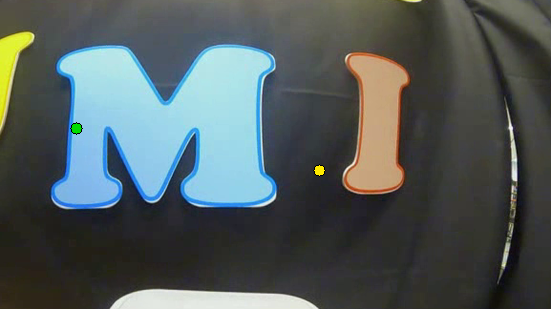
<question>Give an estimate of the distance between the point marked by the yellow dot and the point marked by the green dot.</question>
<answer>0.386 m</answer>
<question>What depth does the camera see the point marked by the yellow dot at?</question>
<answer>0.498 m</answer>
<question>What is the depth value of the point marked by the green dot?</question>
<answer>0.387 m</answer>
